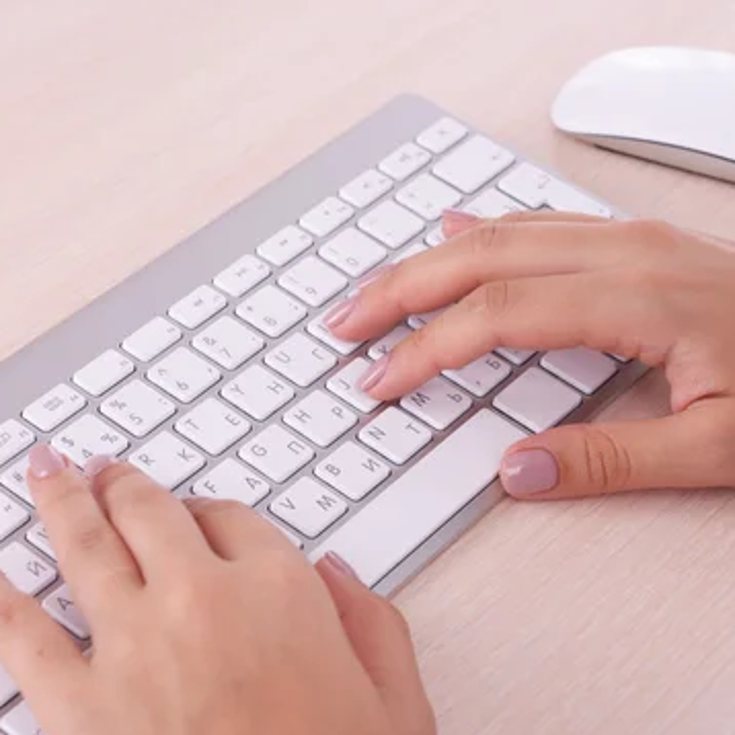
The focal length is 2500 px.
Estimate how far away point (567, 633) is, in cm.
66.6
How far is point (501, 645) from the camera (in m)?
0.662
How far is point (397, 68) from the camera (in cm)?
83.7
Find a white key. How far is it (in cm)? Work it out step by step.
Location: (423, 497)
Opposite edges: (313, 559), (512, 423)
Span in the image = sqrt((512 - 313)^2 + (559 - 423)^2) = 241 px
Physical span ≈ 6.6 cm
Depth = focal length * physical span / span in the image = 2500 * 6.6 / 241 = 68.5 cm
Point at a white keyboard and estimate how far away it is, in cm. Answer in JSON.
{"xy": [194, 417], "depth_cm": 69.5}
